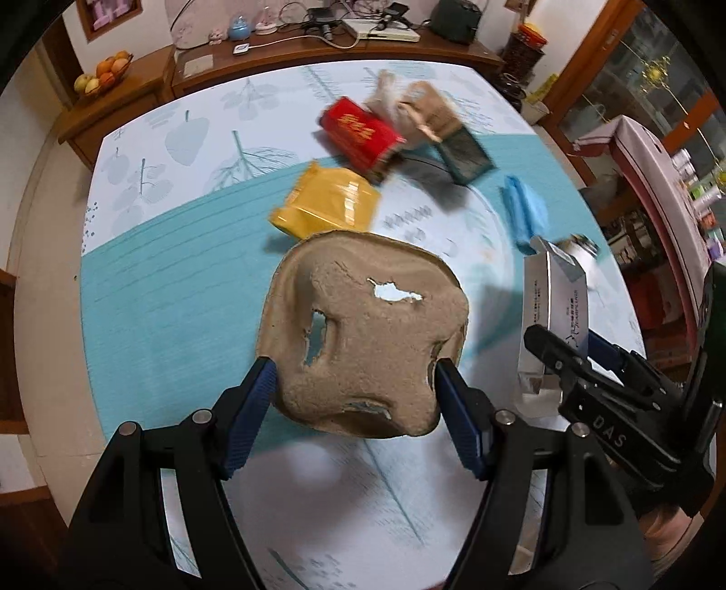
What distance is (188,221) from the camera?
225 millimetres

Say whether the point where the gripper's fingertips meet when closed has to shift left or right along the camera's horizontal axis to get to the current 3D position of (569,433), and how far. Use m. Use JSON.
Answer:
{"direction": "right", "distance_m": 0.064}

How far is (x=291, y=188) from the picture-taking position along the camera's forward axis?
24.7 centimetres

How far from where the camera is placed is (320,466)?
179 mm

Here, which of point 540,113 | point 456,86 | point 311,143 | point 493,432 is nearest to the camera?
point 493,432

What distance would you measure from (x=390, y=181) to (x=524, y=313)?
6.87 inches

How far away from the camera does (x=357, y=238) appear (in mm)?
121

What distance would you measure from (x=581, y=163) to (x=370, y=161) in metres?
2.248

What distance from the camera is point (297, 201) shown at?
8.10 inches

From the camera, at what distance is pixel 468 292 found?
237 millimetres

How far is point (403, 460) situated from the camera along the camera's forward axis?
187 mm

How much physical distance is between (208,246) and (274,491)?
0.212 meters

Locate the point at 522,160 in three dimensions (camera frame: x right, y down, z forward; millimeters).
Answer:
(234, -178, 319)

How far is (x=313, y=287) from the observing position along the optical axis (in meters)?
0.097

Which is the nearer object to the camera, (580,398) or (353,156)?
(580,398)

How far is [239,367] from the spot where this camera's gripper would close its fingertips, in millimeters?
114

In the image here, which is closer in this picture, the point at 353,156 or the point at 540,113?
the point at 353,156

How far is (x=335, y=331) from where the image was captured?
3.77 inches

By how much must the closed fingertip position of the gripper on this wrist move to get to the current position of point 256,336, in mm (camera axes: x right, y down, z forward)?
(-77, 4, 74)

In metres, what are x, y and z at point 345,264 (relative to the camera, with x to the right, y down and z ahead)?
(-0.004, -0.008, 0.101)

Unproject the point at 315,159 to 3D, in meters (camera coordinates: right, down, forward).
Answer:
(-0.042, -0.128, 0.261)

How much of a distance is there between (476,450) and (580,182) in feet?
7.541

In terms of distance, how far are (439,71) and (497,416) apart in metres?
0.530

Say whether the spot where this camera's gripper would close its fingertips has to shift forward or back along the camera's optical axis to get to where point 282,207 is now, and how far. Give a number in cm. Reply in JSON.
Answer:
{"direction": "forward", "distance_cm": 6.7}

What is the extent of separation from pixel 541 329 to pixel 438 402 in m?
0.101

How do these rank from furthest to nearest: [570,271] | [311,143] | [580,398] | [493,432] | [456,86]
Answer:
[456,86] → [311,143] → [570,271] → [580,398] → [493,432]

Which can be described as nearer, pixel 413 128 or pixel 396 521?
pixel 396 521
